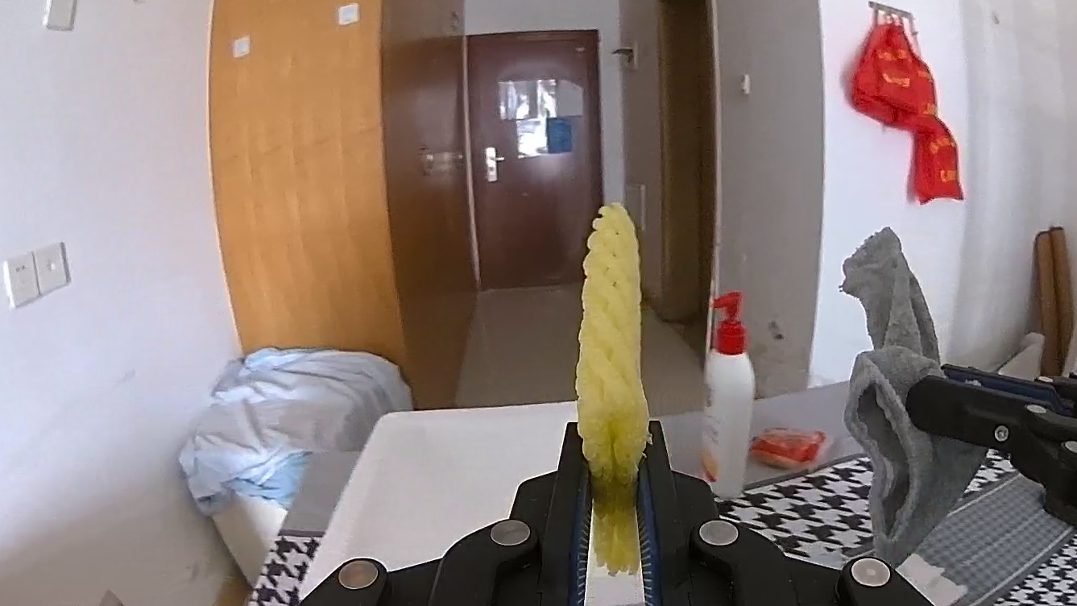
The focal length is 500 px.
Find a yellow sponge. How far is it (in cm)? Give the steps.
Position in the image: (609, 385)
Edge pixels: (576, 390), (642, 386)
Apparent span = sqrt((642 - 576)^2 + (390 - 386)^2) = 66 px
Actual span: about 1.4 cm
Depth = focal length * actual span / apparent span = 500 * 1.4 / 66 = 10.6 cm
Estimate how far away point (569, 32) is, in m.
3.415
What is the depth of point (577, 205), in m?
3.841
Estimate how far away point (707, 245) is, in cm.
258.5
